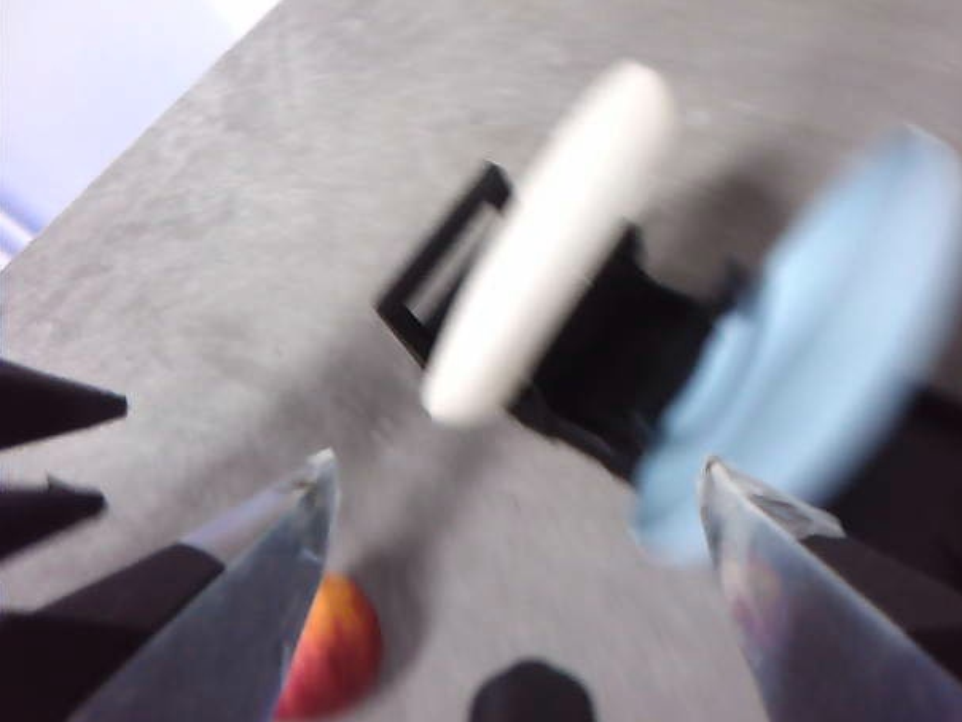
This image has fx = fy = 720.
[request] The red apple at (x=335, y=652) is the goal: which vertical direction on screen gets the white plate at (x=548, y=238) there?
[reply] Down
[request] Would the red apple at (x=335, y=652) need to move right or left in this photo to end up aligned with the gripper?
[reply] Right
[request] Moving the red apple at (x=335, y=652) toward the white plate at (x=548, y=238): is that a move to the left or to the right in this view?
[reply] Right
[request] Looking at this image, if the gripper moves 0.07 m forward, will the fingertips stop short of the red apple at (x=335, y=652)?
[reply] Yes
